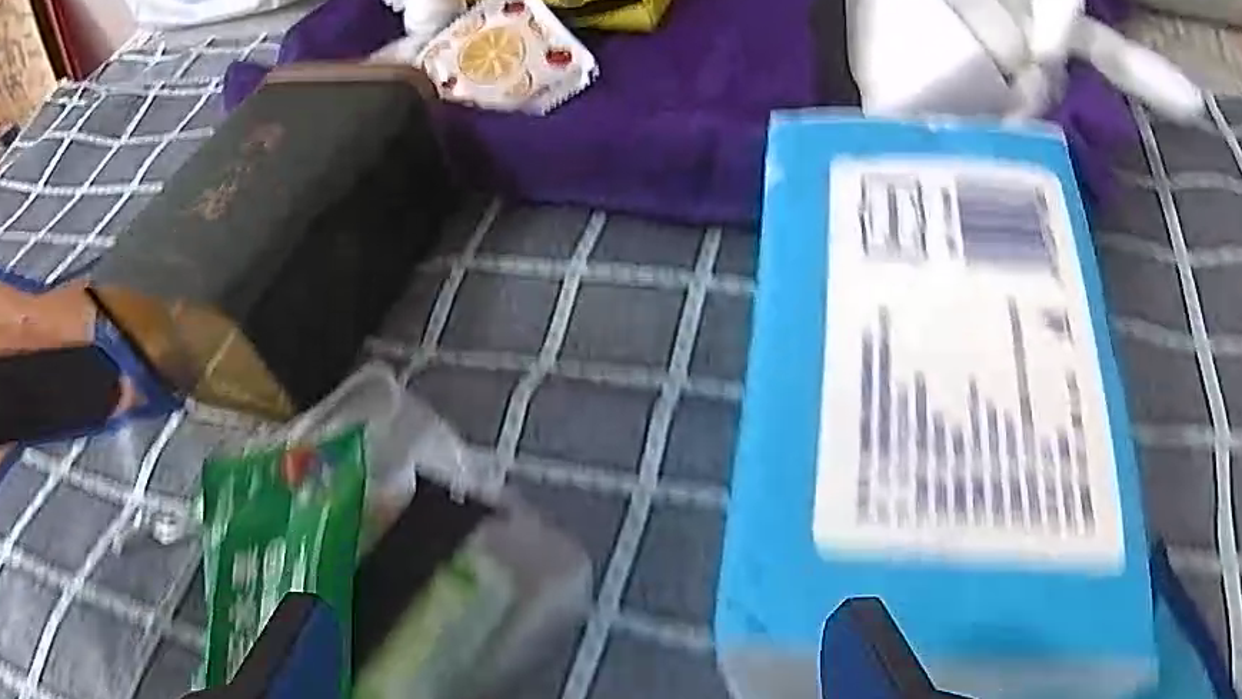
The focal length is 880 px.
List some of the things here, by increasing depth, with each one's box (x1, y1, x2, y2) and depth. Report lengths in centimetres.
purple cloth: [1050, 60, 1141, 206]; 23.0 cm
black box: [89, 63, 454, 419]; 24.3 cm

